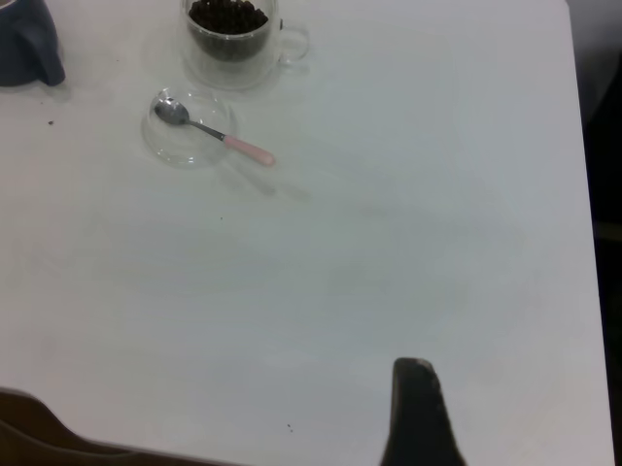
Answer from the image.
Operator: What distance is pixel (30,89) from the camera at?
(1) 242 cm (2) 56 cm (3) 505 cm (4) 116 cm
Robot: 2
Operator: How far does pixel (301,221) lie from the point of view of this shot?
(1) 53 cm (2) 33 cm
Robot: 1
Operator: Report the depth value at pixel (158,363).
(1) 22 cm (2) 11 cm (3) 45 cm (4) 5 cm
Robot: 3
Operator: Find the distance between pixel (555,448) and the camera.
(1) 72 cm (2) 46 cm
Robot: 2
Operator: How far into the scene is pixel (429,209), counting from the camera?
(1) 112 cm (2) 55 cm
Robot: 2
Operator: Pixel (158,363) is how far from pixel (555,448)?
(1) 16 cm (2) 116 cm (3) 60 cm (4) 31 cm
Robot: 4
